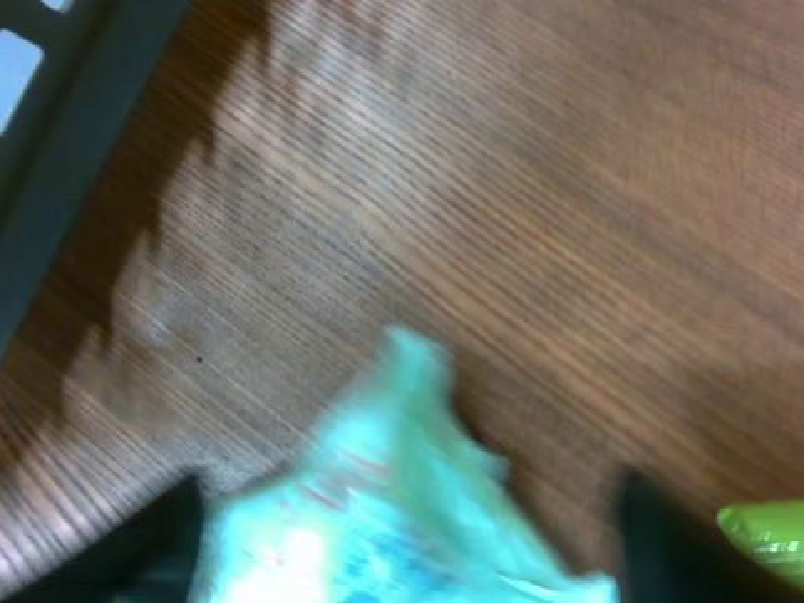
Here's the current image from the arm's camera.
How far laterally do the gripper fingers have to travel to be aligned with the thin teal packet?
Left 0.006 m.

What depth would a depth sensor at the camera report for the thin teal packet?
0.144 m.

In the gripper's camera frame: up or down to point at the thin teal packet?
Down.

